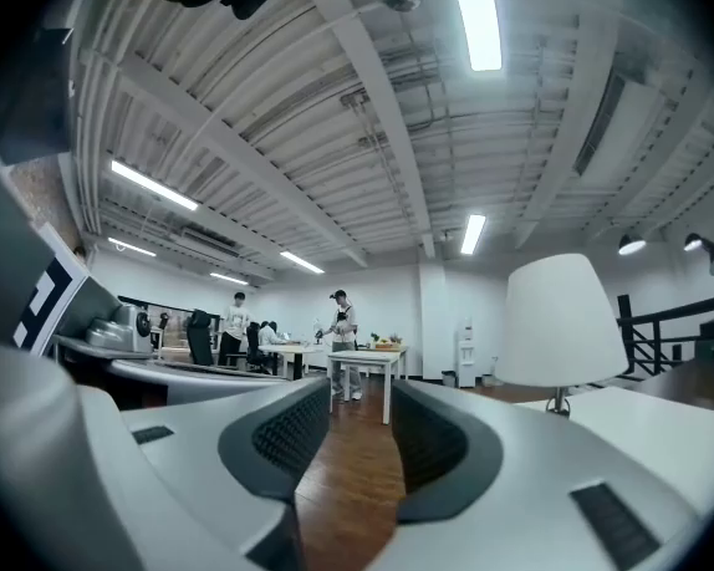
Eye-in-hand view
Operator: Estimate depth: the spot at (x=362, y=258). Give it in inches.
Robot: 163.9
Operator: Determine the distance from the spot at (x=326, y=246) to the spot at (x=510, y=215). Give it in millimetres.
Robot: 3690
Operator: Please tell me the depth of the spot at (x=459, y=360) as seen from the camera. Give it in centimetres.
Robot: 285.0
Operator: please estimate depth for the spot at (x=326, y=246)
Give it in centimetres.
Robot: 412.4
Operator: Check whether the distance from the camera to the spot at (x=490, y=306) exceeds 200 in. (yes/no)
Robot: no
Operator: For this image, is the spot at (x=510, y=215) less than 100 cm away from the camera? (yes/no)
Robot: no
